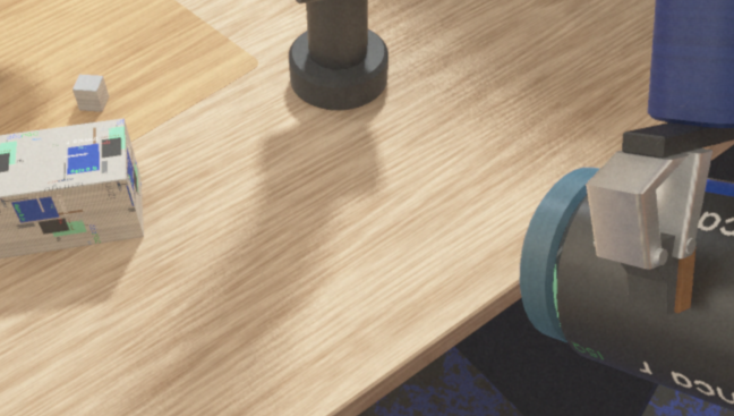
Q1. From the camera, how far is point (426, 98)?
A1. I'd say 79.0 centimetres.

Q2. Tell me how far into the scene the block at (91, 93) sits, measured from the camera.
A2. 75.9 centimetres or so.

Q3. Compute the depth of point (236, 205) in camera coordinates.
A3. Roughly 70.4 centimetres from the viewpoint.

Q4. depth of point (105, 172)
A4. 63.4 centimetres, roughly.

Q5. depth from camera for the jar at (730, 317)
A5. About 24.9 centimetres.

